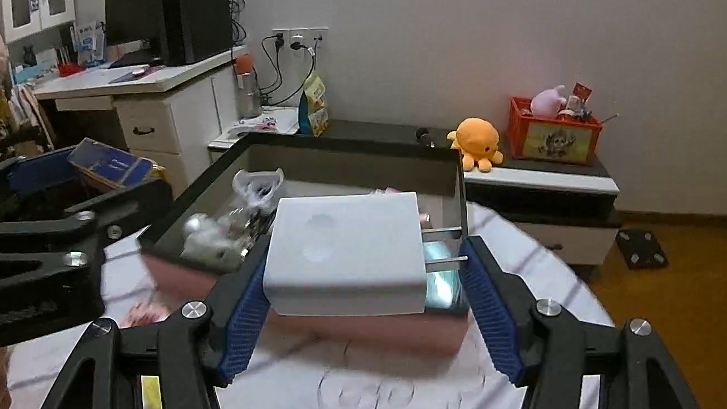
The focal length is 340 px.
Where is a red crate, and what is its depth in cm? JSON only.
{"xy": [546, 139], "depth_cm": 105.9}
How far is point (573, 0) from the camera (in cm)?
100.8
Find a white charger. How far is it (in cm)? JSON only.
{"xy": [339, 255], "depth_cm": 10.2}
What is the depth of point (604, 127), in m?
1.182
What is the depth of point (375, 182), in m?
0.419
